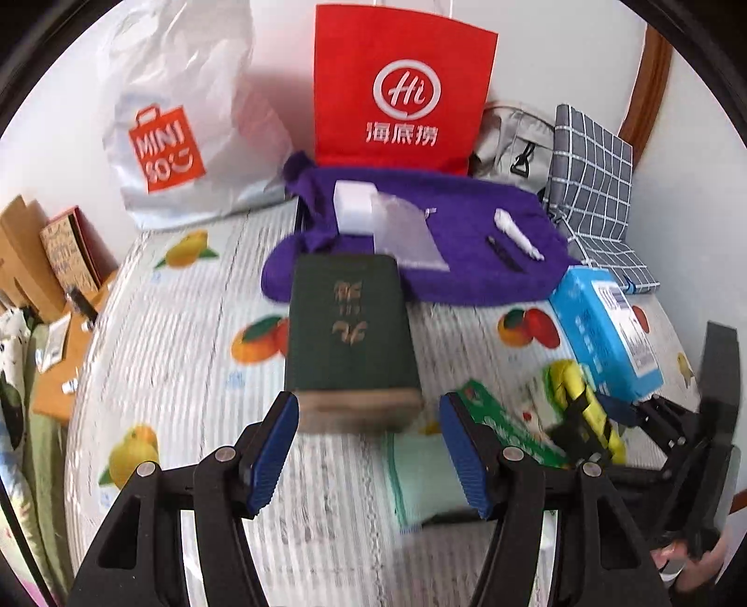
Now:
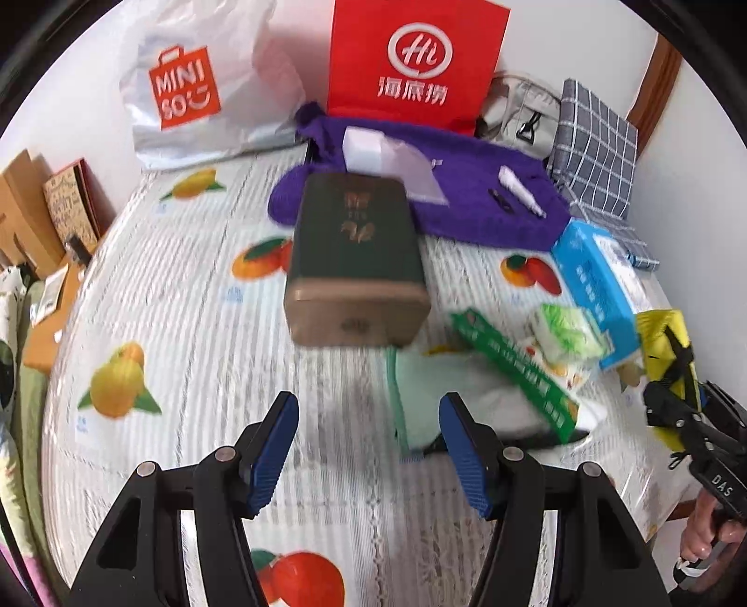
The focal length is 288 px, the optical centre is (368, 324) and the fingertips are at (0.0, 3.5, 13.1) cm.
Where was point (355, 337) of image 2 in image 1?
[354, 428]
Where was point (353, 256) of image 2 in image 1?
[347, 361]
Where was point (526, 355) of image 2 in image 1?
[522, 422]
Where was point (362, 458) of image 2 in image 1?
[366, 532]
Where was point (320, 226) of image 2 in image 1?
[312, 326]
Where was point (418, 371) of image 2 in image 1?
[415, 451]
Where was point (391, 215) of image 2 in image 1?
[384, 304]
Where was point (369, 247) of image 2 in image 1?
[363, 348]
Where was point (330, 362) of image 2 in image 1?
[333, 447]
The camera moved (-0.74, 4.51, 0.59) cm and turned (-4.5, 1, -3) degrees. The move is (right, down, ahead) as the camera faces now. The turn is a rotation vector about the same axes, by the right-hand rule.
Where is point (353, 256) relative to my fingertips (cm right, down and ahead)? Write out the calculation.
In image 1: (347, 361)
Lens distortion: small
Without the rotation = (347, 361) rotated by (4.5, -1, 3) degrees = (341, 337)
Disparity in y = 337 - 256 = 81 px
Pixels from centre = 337 - 324 = 13 px
Depth = (focal length * move down - pixels from centre * move ahead) / disparity = (288 * 4.51 - 13 * 0.59) / 81 = (1298.88 - 7.67) / 81 = 1291.21 / 81 = 15.9 cm
Right of the camera = (x - centre x) * depth / focal length = (353 - 368) * 15.9 / 288 = -0.8 cm
Down from the camera = (y - centre y) * depth / focal length = (256 - 324) * 15.9 / 288 = -3.8 cm
From the fingertips = (right, down, depth) - fingertips = (-0.8, -3.8, 15.9) - (0.0, 3.5, 13.1) = (-0.8, -7.3, 2.8) cm
Between the fingers? no
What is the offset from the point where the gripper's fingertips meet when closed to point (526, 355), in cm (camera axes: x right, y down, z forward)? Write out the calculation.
In image 1: (522, 422)
Lens distortion: too large to triangulate
Estimated depth ~ 18.5 cm
Right of the camera ~ 11.4 cm
Down from the camera ~ 2.2 cm
From the fingertips = (right, down, depth) - fingertips = (11.4, 2.2, 18.5) - (0.0, 3.5, 13.1) = (11.4, -1.3, 5.4) cm
Between the fingers? no
